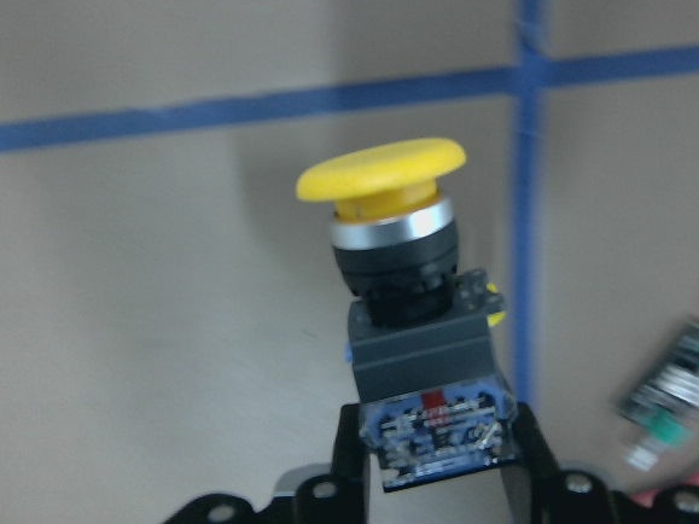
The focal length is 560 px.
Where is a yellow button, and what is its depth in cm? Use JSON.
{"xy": [380, 172], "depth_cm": 13.1}
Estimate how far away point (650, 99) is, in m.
0.227
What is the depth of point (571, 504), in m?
0.105
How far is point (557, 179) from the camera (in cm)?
23.5
